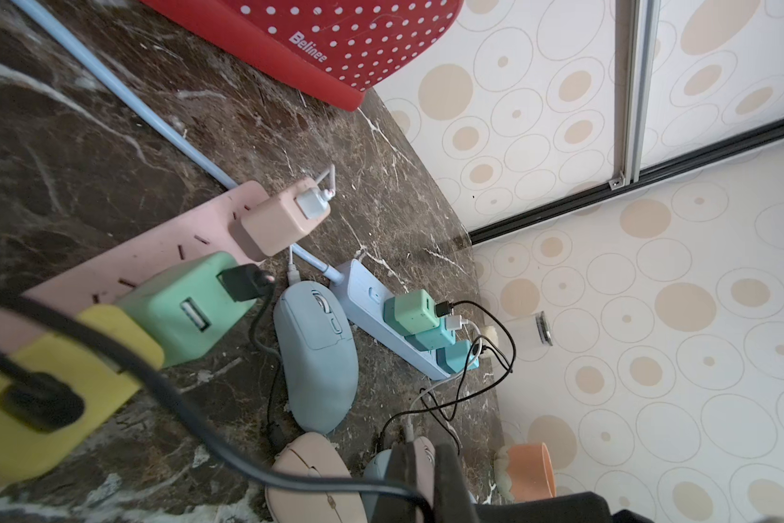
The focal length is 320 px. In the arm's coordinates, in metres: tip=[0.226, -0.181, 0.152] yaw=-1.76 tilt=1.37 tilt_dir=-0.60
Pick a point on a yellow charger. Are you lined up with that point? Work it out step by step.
Yellow charger: pixel (104, 397)
Spot straight below the gripper: (145, 489)
Error right in the image ≈ -0.056 m
Error up in the image ≈ 0.012 m
Image right, in the arm's axes = (cos(yaw), sin(yaw)) = (cos(-1.76), sin(-1.76)) = (-0.188, -0.982)
Image up, in the arm's axes = (-sin(yaw), cos(yaw)) = (0.982, -0.188)
Move = error right · image right + error up · image up = -0.056 · (-0.188, -0.982) + 0.012 · (0.982, -0.188) = (0.022, 0.053) m
New position = tip + move = (0.226, -0.181) + (0.022, 0.053) = (0.248, -0.128) m
Distance to move = √(0.022² + 0.053²) = 0.057 m
Lined up (within 0.02 m)? 0.057 ≥ 0.02, so no
